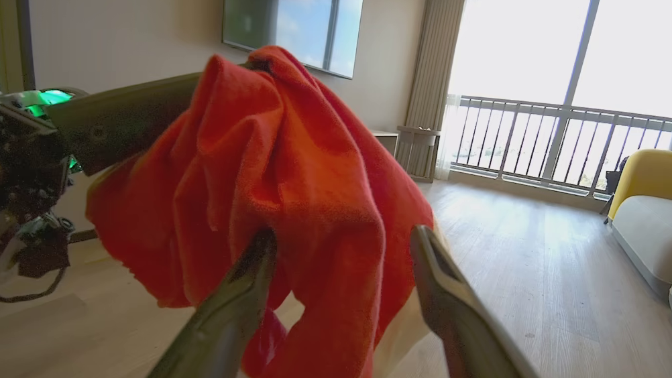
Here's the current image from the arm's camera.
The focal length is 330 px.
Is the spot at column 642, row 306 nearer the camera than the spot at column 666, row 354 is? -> no
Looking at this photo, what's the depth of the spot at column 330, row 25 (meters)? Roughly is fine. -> 2.1 m
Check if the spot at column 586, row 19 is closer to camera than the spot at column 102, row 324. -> no
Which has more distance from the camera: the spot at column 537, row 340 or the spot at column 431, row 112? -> the spot at column 431, row 112
